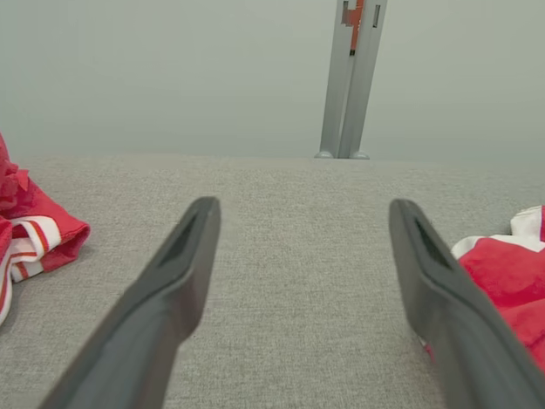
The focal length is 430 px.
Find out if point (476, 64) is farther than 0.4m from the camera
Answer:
Yes.
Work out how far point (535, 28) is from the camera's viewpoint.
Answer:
I'd estimate 0.689m.
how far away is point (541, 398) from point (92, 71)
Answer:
Around 0.744m.
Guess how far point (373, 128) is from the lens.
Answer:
It's about 0.769m away.
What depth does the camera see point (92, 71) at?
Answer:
0.683m from the camera.
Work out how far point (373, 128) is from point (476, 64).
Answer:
About 0.207m.
